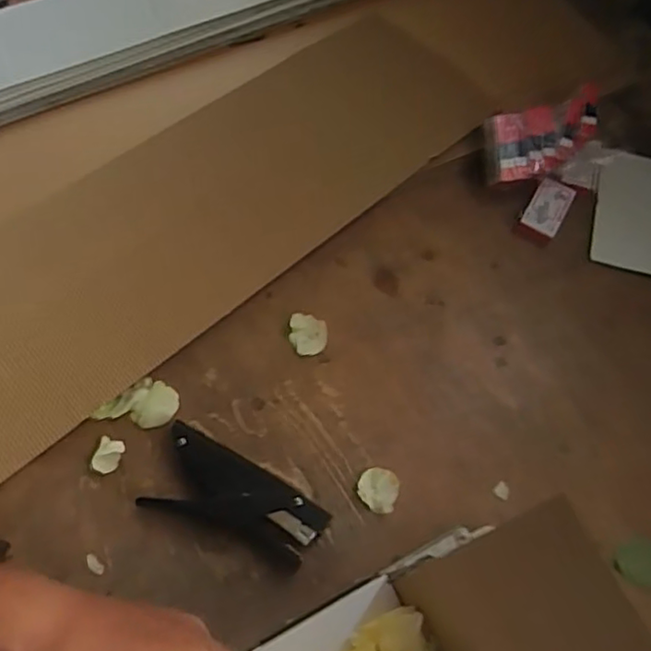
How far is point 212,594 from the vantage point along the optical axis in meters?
0.502

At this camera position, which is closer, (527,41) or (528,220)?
(528,220)

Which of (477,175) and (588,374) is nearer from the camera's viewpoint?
(588,374)

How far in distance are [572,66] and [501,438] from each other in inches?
17.87

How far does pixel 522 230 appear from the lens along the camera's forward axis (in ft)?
2.133

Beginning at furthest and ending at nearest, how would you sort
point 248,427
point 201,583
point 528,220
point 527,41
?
point 527,41 → point 528,220 → point 248,427 → point 201,583

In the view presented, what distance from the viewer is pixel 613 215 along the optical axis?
0.653 meters

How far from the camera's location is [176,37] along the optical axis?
703 millimetres

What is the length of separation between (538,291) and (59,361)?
0.460 m

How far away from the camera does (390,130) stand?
0.680 meters

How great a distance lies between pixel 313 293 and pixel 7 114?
1.254ft

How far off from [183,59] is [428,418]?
19.02 inches

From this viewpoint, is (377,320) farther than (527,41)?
No

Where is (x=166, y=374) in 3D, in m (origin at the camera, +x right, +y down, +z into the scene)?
(-0.143, 0.044, 0.562)

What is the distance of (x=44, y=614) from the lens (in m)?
0.297

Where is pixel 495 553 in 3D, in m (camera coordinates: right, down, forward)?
(0.085, 0.114, 0.313)

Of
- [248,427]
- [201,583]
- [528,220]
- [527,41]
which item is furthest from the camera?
[527,41]

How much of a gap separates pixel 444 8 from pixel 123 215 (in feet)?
1.497

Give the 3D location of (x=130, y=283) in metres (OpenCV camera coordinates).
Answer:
(-0.181, -0.039, 0.582)

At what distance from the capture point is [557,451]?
555mm

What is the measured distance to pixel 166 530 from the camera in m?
0.511

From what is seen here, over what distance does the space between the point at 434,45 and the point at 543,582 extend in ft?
2.032

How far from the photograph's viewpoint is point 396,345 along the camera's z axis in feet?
1.956
